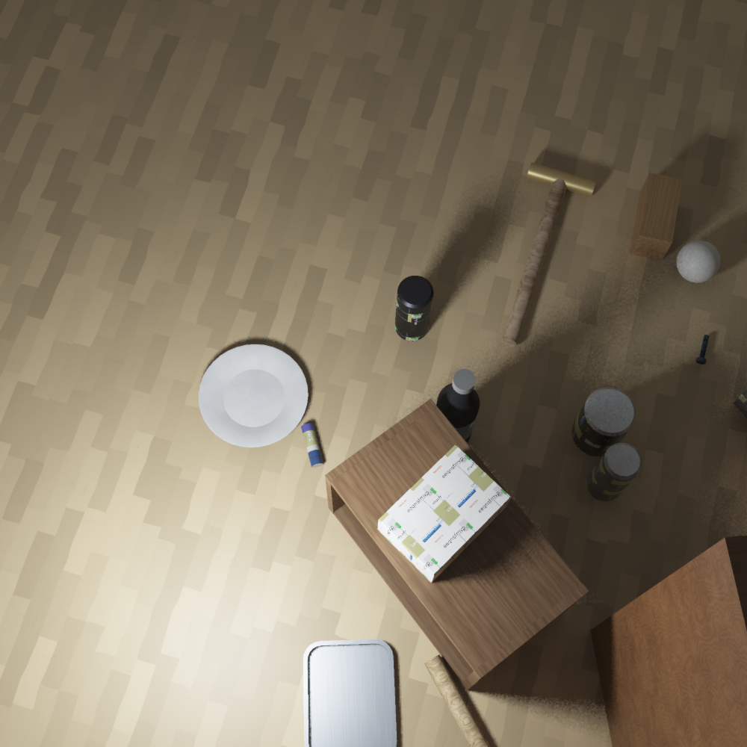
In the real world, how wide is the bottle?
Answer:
It's about 0.2 ft across.
